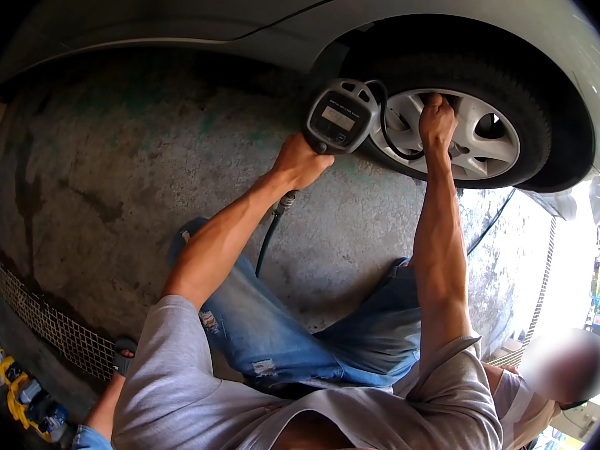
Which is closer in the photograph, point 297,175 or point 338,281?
point 297,175

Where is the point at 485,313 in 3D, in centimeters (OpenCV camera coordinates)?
(106.0, 49.8, 91.9)

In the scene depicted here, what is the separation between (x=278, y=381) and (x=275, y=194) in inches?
13.16

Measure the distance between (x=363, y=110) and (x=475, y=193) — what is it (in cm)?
92.2

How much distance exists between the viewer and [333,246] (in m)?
0.72

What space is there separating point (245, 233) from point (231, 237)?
2.7 cm

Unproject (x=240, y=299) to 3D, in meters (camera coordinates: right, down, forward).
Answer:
(-0.106, 0.131, 0.380)

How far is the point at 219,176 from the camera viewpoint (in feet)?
2.12

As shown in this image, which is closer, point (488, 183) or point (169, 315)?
point (169, 315)

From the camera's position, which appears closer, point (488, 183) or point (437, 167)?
point (437, 167)

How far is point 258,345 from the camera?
14.44 inches

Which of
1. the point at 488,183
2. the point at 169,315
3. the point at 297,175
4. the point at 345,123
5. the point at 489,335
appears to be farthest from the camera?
the point at 489,335

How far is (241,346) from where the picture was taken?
36.2 cm

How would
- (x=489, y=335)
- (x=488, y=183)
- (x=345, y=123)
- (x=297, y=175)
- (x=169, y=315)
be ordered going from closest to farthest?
1. (x=169, y=315)
2. (x=345, y=123)
3. (x=297, y=175)
4. (x=488, y=183)
5. (x=489, y=335)

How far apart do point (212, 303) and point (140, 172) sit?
1.690 feet

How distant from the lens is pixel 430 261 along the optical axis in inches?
11.74

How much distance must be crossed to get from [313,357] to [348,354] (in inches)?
3.06

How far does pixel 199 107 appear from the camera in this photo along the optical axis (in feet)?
2.01

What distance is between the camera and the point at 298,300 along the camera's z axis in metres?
0.71

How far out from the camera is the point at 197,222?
0.40 m

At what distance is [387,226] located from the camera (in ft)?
2.49

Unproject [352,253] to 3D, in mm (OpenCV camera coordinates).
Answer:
(171, 92, 739)

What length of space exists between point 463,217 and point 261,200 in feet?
3.04
